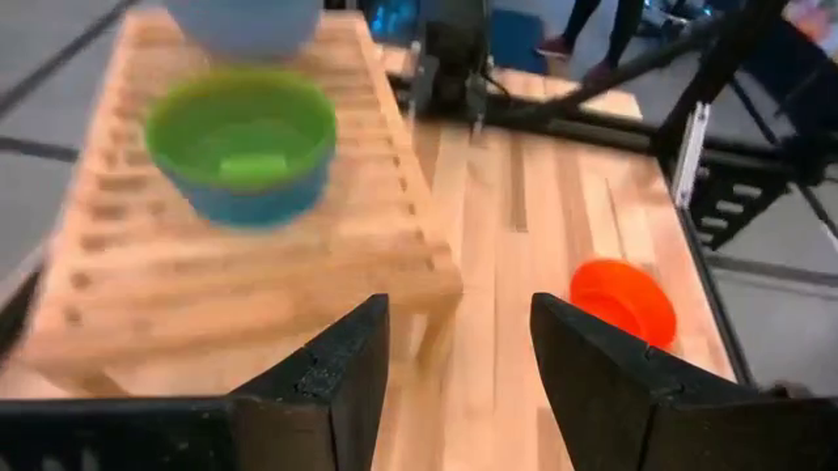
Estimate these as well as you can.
Question: Depth of the bowl at (242, 126) from the viewer (millimetres)?
Answer: 318mm

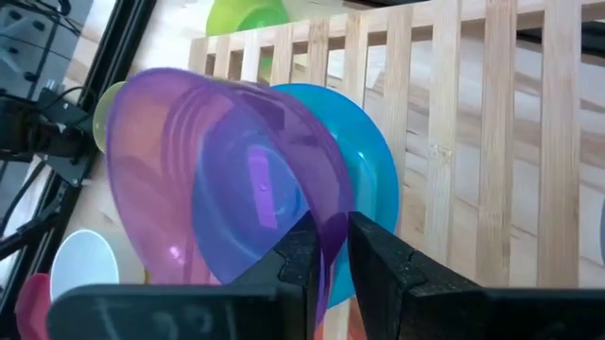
Question: Depth of the blue bowl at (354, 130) from the viewer (millimetres)?
Answer: 144mm

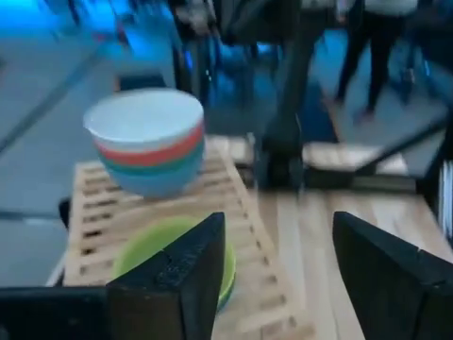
Question: Depth of the white bowl at (141, 119) from the viewer (millimetres)?
Answer: 393mm

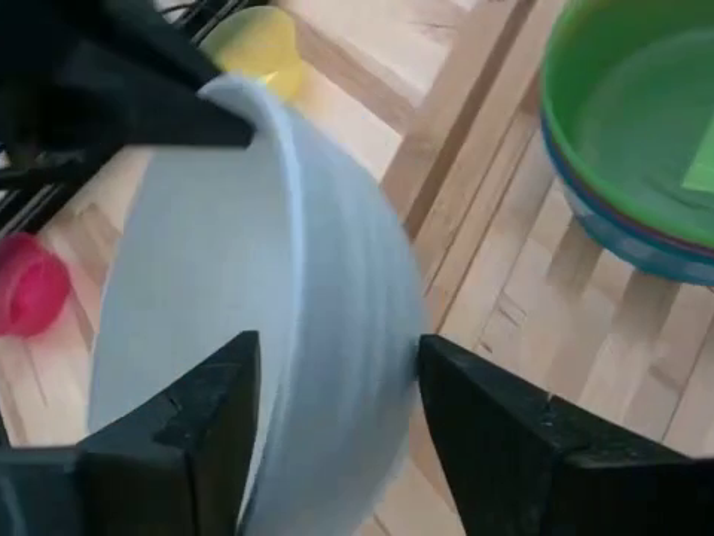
Question: Depth of the green bowl at (655, 61) from the viewer (millimetres)?
Answer: 169mm

